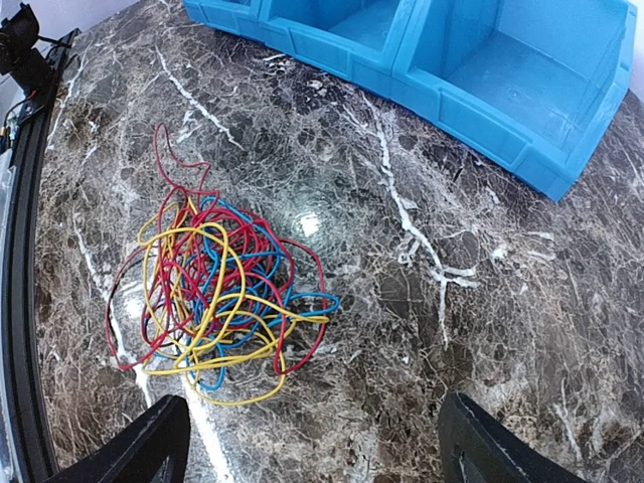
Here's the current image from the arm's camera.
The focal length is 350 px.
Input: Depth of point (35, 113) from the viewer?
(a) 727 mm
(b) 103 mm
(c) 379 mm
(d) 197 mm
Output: (c)
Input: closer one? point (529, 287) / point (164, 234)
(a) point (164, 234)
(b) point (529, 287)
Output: (b)
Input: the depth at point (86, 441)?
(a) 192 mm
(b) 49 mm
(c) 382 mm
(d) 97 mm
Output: (a)
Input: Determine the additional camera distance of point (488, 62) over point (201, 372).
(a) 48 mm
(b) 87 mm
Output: (b)
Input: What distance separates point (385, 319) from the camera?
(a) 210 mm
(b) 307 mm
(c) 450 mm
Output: (a)
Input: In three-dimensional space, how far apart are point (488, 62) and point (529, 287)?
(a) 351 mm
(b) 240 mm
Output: (b)
